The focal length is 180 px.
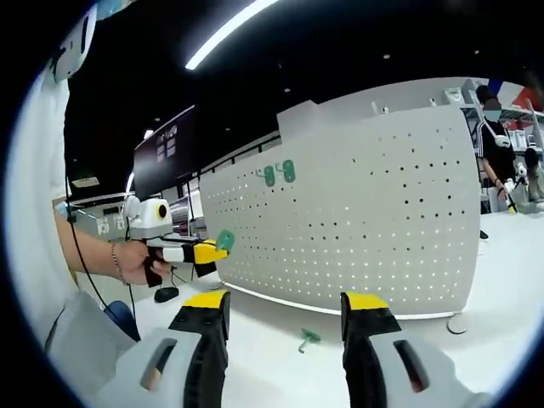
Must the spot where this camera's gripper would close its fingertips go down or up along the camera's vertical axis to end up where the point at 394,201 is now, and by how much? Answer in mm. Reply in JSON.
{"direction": "up", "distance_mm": 66}

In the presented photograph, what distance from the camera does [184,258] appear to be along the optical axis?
0.23 m

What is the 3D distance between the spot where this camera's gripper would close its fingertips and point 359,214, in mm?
202

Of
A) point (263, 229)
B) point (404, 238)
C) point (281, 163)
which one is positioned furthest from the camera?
point (263, 229)

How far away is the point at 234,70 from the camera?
6.534 feet

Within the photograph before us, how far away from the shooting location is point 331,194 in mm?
310

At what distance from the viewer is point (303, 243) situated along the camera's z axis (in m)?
0.36

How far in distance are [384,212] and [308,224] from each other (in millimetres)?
147

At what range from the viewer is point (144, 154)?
2.632ft

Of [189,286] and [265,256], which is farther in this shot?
[189,286]

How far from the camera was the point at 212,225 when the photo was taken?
0.55 metres

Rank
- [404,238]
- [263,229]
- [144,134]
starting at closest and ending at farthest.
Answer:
[404,238] → [263,229] → [144,134]

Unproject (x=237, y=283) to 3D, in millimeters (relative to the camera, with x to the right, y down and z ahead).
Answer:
(-140, 237, 524)

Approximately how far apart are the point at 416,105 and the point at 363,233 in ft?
9.36

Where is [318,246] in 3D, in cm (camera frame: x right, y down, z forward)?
(7.1, 7.2, 34.0)

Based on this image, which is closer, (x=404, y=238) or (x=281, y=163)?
(x=404, y=238)

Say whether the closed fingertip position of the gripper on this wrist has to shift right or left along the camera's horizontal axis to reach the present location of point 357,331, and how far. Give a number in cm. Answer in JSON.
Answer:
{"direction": "right", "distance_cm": 2.0}

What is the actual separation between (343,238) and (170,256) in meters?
0.29

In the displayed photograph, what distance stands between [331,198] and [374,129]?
14.2 centimetres

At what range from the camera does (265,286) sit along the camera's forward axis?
44.7 centimetres

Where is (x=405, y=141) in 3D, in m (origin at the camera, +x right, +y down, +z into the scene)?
(0.193, -0.105, 0.218)

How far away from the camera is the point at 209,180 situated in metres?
0.53

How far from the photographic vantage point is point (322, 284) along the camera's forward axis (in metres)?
0.34

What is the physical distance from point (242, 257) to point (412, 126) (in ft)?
1.63

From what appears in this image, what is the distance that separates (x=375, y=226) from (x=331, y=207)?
0.09 metres

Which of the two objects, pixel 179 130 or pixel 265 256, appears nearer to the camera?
pixel 265 256

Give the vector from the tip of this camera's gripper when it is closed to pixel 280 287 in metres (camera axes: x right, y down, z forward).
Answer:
(-0.016, 0.141, 0.290)
